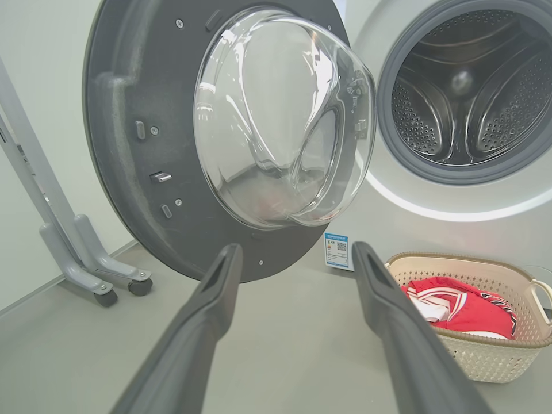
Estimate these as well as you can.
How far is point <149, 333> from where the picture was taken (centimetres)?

Approx. 58.7 cm.

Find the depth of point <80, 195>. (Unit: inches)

Approx. 31.9 in.

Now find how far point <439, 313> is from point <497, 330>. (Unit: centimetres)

Approx. 9.8 cm.

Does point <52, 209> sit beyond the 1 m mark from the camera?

No.

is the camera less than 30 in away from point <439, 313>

Yes.

